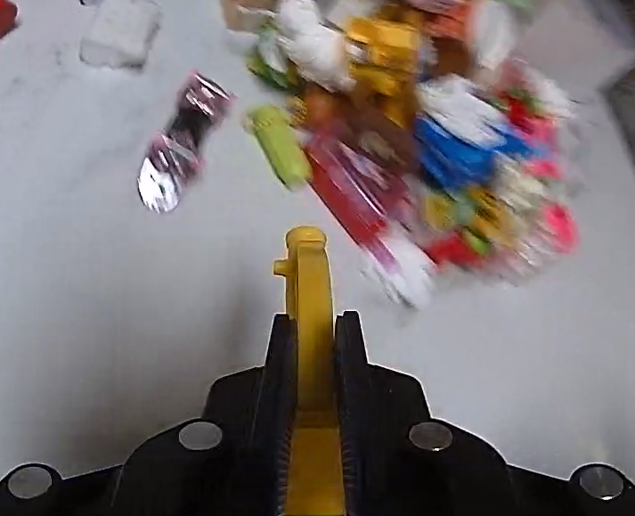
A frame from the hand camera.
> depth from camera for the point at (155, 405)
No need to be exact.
About 23 cm
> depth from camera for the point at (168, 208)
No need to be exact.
About 28 cm
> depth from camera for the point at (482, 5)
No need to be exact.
About 33 cm
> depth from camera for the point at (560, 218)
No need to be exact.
About 42 cm
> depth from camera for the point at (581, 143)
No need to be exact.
About 55 cm
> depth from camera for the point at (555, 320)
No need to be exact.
About 40 cm
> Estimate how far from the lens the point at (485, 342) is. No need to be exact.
About 35 cm
